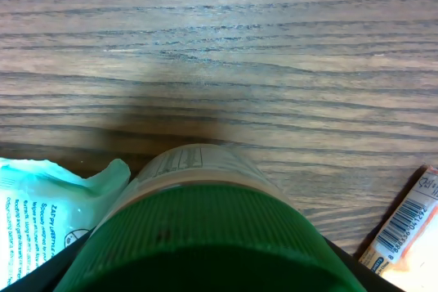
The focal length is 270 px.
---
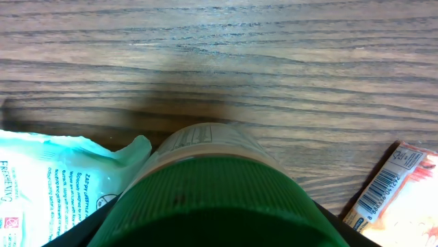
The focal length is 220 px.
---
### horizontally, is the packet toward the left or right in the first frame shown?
right

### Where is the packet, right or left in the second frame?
right

